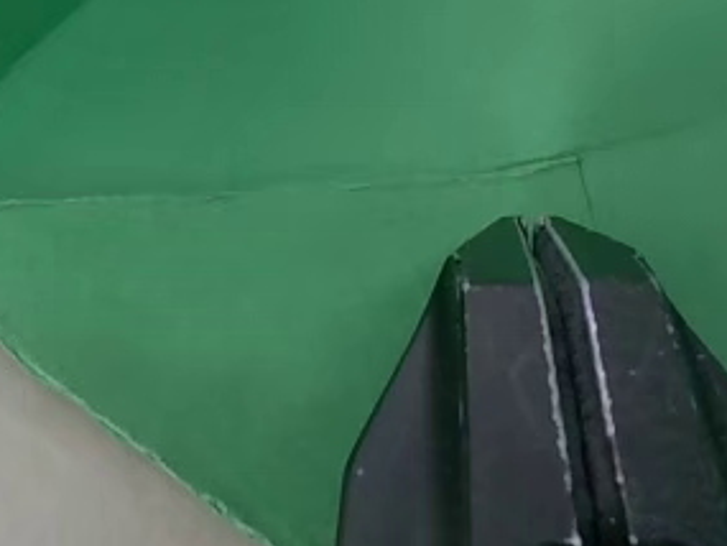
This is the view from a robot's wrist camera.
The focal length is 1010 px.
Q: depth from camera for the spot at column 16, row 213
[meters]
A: 0.109 meters
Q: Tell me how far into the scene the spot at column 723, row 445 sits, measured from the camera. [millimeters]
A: 64 millimeters
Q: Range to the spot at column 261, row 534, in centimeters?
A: 9.5 centimeters
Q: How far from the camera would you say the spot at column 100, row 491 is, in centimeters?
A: 9.9 centimeters
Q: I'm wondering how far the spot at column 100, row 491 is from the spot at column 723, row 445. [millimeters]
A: 60 millimeters
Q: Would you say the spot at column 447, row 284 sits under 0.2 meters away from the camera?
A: Yes
